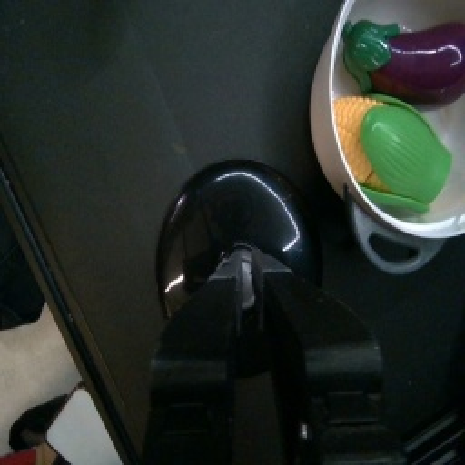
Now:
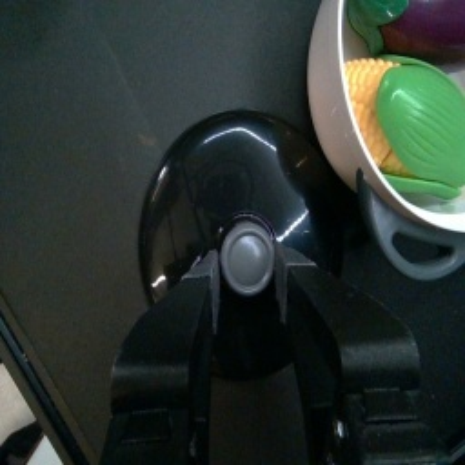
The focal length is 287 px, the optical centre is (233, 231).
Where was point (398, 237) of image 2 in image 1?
[375, 239]
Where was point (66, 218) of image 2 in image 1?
[112, 205]
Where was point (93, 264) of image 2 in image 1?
[131, 244]
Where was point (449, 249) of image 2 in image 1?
[416, 251]
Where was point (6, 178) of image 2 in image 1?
[68, 170]
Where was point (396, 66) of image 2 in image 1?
[379, 104]
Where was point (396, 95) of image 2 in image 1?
[376, 127]
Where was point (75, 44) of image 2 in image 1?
[127, 69]
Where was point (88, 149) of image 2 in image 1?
[132, 152]
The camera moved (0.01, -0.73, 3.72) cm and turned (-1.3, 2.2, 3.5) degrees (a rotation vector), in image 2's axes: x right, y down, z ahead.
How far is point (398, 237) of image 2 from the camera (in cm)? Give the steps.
Same point in image 1: (375, 239)
Lens distortion: small
Corrected for the turn = (375, 239) rotated by (1.3, -2.2, -3.5) degrees = (362, 224)
Disparity in x = 362 - 398 = -36 px
Pixels from centre = 362 - 233 = 129 px
Depth = (focal length · move right - pixels from centre · move ahead) / disparity = (287 · 0.01 - 129 · 3.72) / (-36) = (2.87 - 479.88) / (-36) = -477.01 / (-36) = 13.3 cm
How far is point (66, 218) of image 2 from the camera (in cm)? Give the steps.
Same point in image 1: (112, 205)
Lens distortion: small, but non-square pixels can throw off triangulation
Depth ≈ 15.8 cm
